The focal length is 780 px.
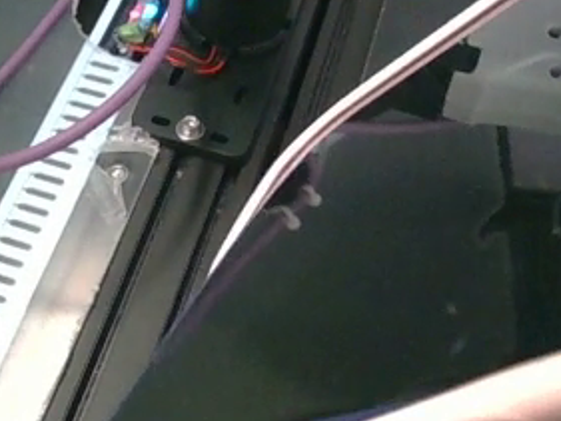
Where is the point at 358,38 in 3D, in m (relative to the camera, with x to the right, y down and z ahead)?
(0.048, -0.109, 0.519)

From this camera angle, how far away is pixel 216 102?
460 mm

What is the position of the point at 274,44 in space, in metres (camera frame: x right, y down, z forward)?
(-0.005, -0.099, 0.480)

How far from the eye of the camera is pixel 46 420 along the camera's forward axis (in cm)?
35.6

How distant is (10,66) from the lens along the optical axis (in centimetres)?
45.8

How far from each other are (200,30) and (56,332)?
195 millimetres

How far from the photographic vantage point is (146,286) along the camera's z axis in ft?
1.316

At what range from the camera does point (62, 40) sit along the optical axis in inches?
18.93

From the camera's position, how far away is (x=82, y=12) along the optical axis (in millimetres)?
495

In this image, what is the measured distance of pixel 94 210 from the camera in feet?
1.379

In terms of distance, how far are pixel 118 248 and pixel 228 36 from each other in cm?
14.1

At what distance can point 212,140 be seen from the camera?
0.445m

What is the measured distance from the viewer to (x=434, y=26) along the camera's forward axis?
1.751 feet

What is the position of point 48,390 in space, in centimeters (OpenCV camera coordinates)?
(-11.2, 8.7, 36.4)
